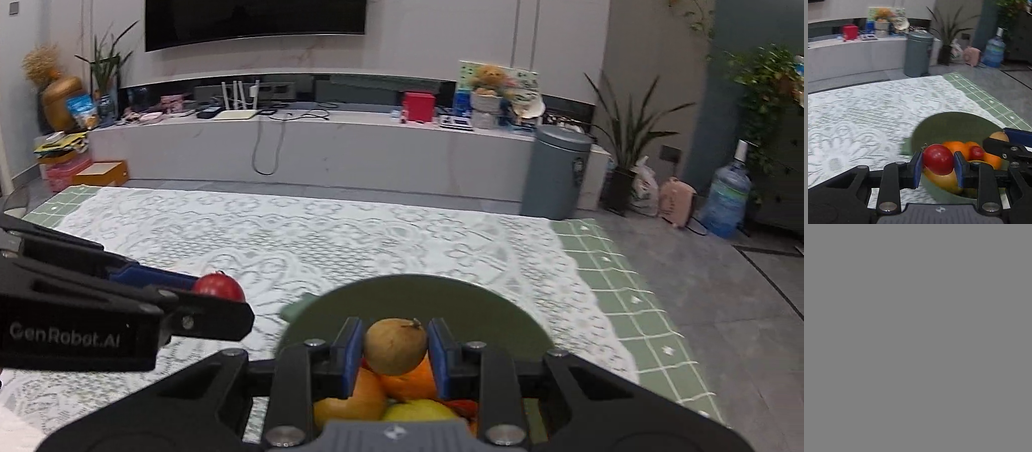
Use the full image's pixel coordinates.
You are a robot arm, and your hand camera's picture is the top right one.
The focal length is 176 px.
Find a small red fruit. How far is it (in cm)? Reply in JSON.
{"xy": [976, 151], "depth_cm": 31.3}
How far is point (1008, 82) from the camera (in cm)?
205.4
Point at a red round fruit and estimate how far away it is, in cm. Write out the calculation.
Location: (939, 158)
Opposite edges: (938, 144), (938, 175)
Span in pixels = 175 − 144 = 31 px
True span ≈ 2.8 cm
Distance = focal length × true span ÷ span in pixels = 176 × 2.8 ÷ 31 = 15.9 cm
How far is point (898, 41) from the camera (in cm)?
153.4
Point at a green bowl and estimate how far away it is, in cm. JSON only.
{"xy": [953, 124], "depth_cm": 36.3}
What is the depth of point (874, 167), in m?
0.306
